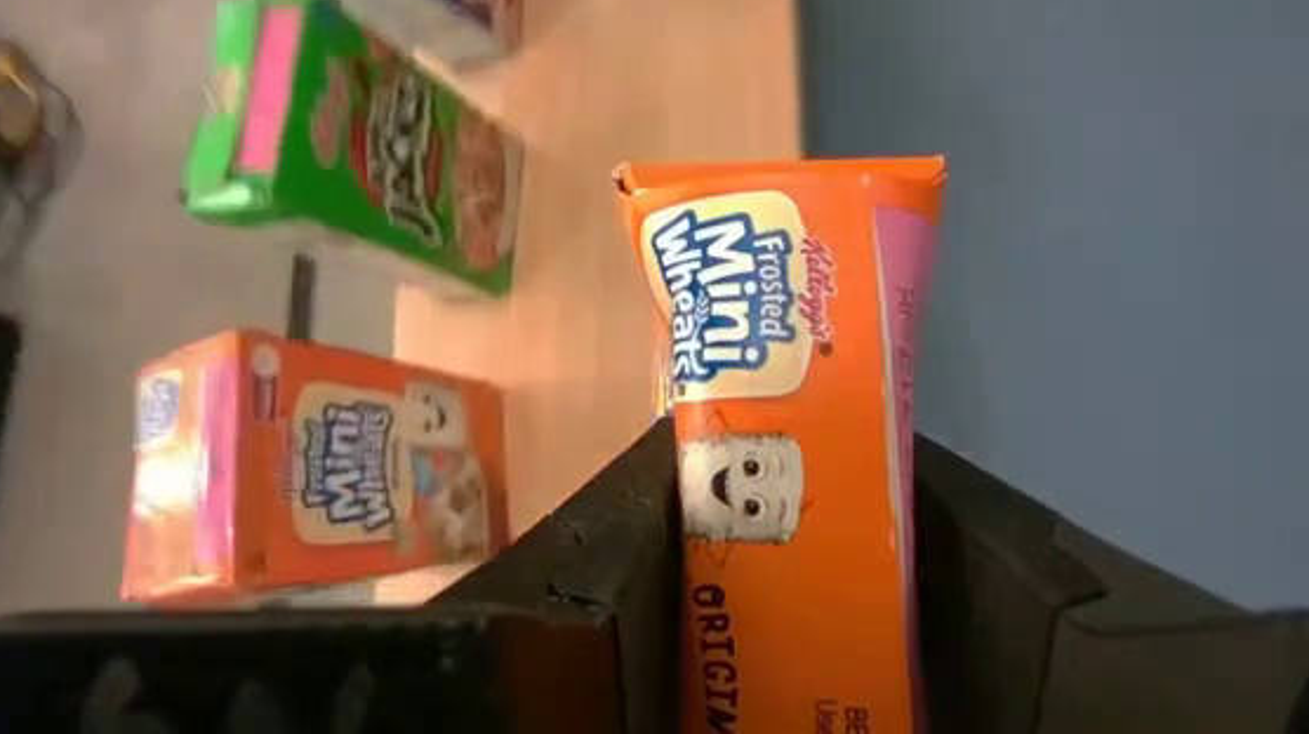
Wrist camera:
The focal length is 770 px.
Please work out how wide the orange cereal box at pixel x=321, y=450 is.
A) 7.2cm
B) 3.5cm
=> A
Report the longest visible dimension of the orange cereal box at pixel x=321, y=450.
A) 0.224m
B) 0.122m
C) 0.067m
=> B
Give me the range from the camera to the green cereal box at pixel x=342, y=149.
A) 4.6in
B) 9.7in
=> B
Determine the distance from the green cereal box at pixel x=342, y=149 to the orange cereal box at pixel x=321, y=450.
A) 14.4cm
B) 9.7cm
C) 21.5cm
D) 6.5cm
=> B
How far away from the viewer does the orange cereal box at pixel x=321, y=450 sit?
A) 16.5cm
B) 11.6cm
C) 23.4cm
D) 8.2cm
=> C
